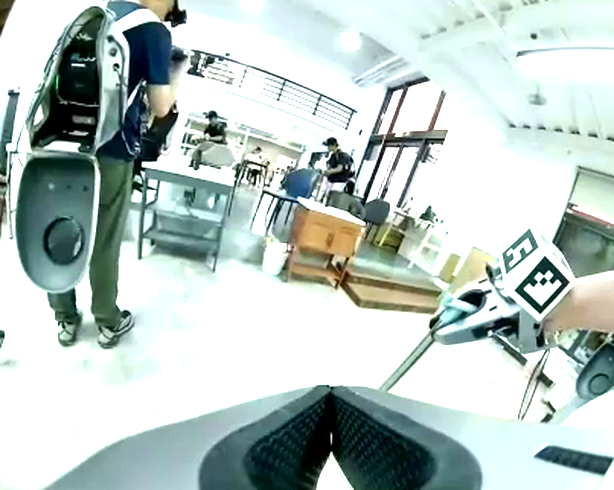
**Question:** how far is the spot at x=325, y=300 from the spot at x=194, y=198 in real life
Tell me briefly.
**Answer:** approx 2.08 m

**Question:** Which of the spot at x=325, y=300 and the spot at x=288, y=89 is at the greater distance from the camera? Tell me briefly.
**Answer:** The spot at x=288, y=89 is the farther one.

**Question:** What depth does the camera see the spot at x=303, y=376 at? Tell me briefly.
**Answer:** Somewhere near 1.12 m.

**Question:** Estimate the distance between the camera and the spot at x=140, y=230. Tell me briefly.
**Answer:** Roughly 1.67 m from the viewpoint.

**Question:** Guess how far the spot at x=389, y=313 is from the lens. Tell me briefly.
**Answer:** 2.22 m or so.

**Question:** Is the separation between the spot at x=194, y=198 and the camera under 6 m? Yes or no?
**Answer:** yes

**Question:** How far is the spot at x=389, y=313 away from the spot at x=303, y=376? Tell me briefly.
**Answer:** approx 1.40 m

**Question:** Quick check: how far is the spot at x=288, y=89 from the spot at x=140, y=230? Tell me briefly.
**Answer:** Close to 5.07 m.

